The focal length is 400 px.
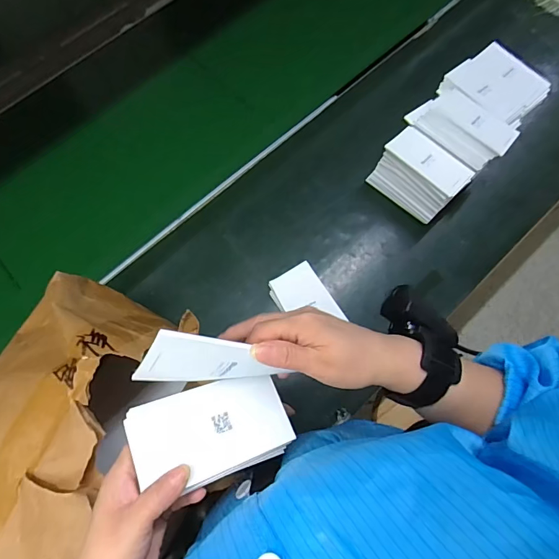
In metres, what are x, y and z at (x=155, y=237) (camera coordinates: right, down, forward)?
(-0.198, -0.068, 0.639)

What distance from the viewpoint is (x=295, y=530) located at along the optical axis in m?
0.219

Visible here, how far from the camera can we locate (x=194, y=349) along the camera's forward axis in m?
0.281

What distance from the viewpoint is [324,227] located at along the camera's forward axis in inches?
24.69

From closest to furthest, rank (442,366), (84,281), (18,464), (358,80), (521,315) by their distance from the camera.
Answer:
(442,366) < (18,464) < (84,281) < (358,80) < (521,315)

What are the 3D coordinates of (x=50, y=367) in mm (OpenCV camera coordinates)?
(-222, 86, 388)

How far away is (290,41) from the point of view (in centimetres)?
78.1

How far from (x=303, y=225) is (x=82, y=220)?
0.371 meters

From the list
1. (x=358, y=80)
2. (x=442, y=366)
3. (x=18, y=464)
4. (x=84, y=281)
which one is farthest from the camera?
(x=358, y=80)

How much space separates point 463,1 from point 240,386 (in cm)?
82.3

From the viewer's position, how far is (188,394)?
1.059 ft

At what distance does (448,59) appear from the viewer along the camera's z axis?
2.241ft

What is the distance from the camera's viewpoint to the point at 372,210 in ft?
2.106

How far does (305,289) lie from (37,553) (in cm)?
41.7

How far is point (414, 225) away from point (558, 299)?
963 millimetres

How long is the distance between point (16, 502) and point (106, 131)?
615 millimetres

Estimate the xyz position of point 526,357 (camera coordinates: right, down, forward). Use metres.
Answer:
(0.202, 0.064, 0.327)

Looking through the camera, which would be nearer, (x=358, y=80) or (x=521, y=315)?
(x=358, y=80)

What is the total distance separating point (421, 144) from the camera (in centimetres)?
59.3

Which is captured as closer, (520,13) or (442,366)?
(442,366)

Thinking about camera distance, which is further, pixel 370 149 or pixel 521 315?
pixel 521 315

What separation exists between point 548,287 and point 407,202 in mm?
1000

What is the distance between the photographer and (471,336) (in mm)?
1318
